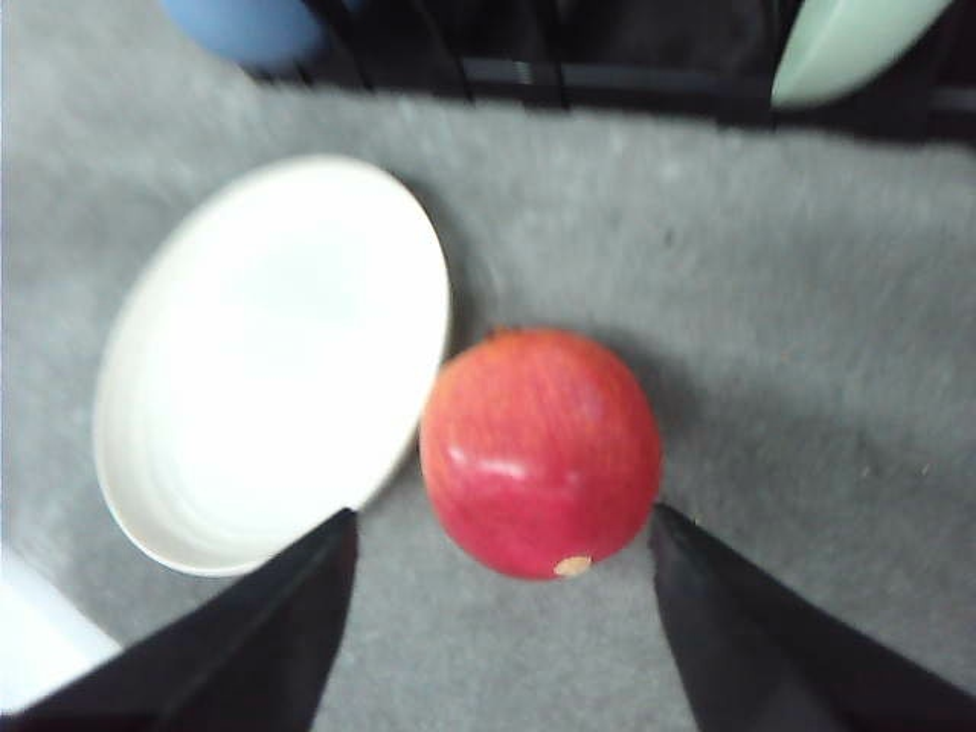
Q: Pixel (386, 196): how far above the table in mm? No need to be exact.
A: It's 19 mm up.
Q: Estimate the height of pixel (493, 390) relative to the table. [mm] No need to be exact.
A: It's 72 mm up.
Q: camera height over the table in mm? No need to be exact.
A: It's 244 mm up.
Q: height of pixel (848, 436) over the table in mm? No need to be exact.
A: It's 0 mm up.
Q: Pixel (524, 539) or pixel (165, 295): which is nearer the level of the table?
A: Pixel (165, 295) is lower.
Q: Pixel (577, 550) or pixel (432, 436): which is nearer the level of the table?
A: It's pixel (577, 550).
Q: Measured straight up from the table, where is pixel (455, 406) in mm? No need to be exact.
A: It's 71 mm up.
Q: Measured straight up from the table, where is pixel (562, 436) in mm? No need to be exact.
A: Its height is 66 mm.
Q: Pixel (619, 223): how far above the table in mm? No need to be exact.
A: Its height is 0 mm.
